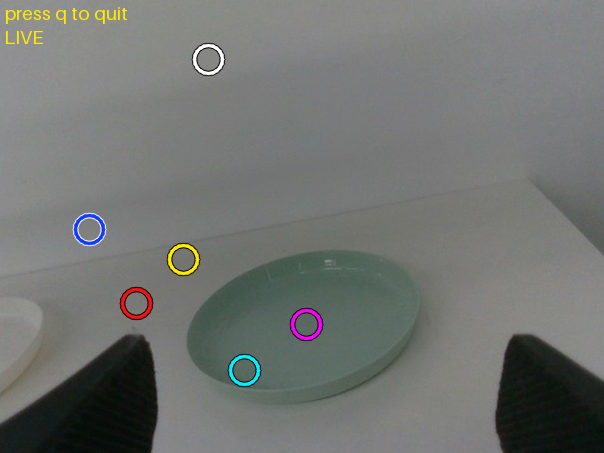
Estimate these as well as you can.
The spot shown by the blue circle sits 65.1 cm from the camera.
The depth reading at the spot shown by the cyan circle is 41.7 cm.
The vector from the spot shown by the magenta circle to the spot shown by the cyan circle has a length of 6.6 cm.
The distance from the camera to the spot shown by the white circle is 57.3 cm.
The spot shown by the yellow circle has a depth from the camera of 62.5 cm.
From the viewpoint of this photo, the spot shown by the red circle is 55.3 cm away.
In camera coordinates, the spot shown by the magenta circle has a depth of 45.6 cm.
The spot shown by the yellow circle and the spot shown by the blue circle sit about 12.1 cm from each other.
